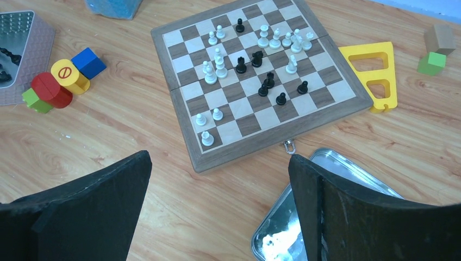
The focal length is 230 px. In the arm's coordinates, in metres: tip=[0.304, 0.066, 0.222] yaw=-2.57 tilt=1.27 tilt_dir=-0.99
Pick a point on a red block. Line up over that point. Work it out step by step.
Red block: pixel (51, 92)
Going straight down, the gripper lands at: (231, 196)
Gap right in the image ~ -0.301 m
Gap up in the image ~ 0.166 m
Image right, in the arm's axes = (cos(yaw), sin(yaw)) = (cos(-2.57), sin(-2.57)) = (-0.841, -0.541)
Image up, in the arm's axes = (-sin(yaw), cos(yaw)) = (0.541, -0.841)
Move = gap right * image right + gap up * image up = -0.301 * (-0.841, -0.541) + 0.166 * (0.541, -0.841) = (0.343, 0.023) m
Target = tip + move = (0.304, 0.066) + (0.343, 0.023) = (0.647, 0.089) m
Length of the move = sqrt(0.343**2 + 0.023**2) = 0.344 m
Lined up before moving (within 0.02 m)? 0.344 >= 0.02, so no
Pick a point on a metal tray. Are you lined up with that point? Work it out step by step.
Metal tray: pixel (277, 244)
Going straight down, the gripper lands at: (231, 196)
Gap right in the image ~ 0.061 m
Gap up in the image ~ -0.063 m
Image right, in the arm's axes = (cos(yaw), sin(yaw)) = (cos(-2.57), sin(-2.57)) = (-0.841, -0.541)
Image up, in the arm's axes = (-sin(yaw), cos(yaw)) = (0.541, -0.841)
Move = gap right * image right + gap up * image up = 0.061 * (-0.841, -0.541) + (-0.063) * (0.541, -0.841) = (-0.085, 0.020) m
Target = tip + move = (0.304, 0.066) + (-0.085, 0.020) = (0.219, 0.086) m
Length of the move = sqrt((-0.085)**2 + 0.020**2) = 0.087 m
Lined up (within 0.02 m)? 0.087 >= 0.02, so no
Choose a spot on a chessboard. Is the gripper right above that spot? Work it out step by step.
Chessboard: pixel (265, 119)
Going straight down, the gripper lands at: (231, 196)
Gap right in the image ~ 0.052 m
Gap up in the image ~ 0.109 m
Image right, in the arm's axes = (cos(yaw), sin(yaw)) = (cos(-2.57), sin(-2.57)) = (-0.841, -0.541)
Image up, in the arm's axes = (-sin(yaw), cos(yaw)) = (0.541, -0.841)
Move = gap right * image right + gap up * image up = 0.052 * (-0.841, -0.541) + 0.109 * (0.541, -0.841) = (0.015, -0.120) m
Target = tip + move = (0.304, 0.066) + (0.015, -0.120) = (0.319, -0.054) m
Length of the move = sqrt(0.015**2 + (-0.120)**2) = 0.121 m
Lined up (within 0.02 m)? 0.121 >= 0.02, so no
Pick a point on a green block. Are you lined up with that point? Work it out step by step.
Green block: pixel (431, 65)
Going straight down, the gripper lands at: (231, 196)
Gap right in the image ~ 0.323 m
Gap up in the image ~ 0.198 m
Image right, in the arm's axes = (cos(yaw), sin(yaw)) = (cos(-2.57), sin(-2.57)) = (-0.841, -0.541)
Image up, in the arm's axes = (-sin(yaw), cos(yaw)) = (0.541, -0.841)
Move = gap right * image right + gap up * image up = 0.323 * (-0.841, -0.541) + 0.198 * (0.541, -0.841) = (-0.165, -0.341) m
Target = tip + move = (0.304, 0.066) + (-0.165, -0.341) = (0.139, -0.275) m
Length of the move = sqrt((-0.165)**2 + (-0.341)**2) = 0.379 m
Lined up (within 0.02 m)? 0.379 >= 0.02, so no
